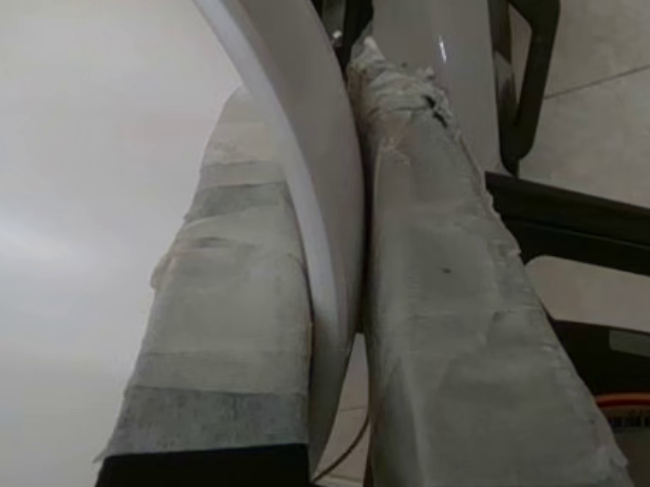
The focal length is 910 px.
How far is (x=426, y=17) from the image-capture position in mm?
690

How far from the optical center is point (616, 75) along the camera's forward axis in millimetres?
914

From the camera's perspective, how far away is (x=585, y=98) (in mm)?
933

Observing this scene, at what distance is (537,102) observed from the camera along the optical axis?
29.01 inches
